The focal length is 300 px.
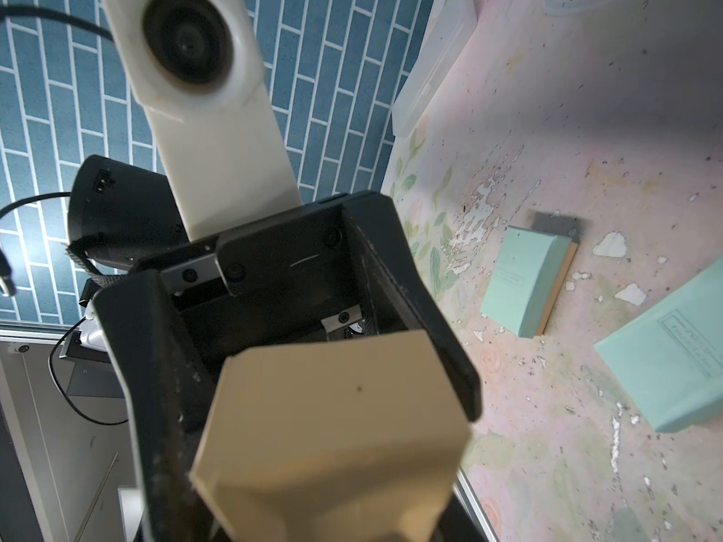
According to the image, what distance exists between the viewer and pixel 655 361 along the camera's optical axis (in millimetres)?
175

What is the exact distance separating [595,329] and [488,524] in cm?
19.7

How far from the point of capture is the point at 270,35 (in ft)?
1.805

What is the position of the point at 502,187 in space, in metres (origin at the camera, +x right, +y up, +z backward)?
(0.147, 0.082, -0.338)

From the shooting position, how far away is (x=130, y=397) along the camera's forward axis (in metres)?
0.062

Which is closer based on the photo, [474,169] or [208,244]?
[208,244]

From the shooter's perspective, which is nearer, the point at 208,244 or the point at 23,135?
the point at 208,244

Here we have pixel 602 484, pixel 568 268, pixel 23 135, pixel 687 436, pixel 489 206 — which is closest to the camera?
pixel 687 436

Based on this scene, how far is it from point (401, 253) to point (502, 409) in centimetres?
26.1

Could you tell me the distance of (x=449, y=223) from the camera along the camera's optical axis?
41.4 centimetres

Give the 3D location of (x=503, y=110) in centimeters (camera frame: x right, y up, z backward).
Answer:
(15.3, 16.4, -35.3)

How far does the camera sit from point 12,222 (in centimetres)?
55.2

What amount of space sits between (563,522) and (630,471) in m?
0.066

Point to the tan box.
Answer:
(332, 412)

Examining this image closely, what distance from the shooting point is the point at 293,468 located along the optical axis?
0.142ft

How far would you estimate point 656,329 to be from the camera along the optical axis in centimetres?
17.7

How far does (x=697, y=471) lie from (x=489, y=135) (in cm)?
31.5

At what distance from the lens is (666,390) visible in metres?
0.169
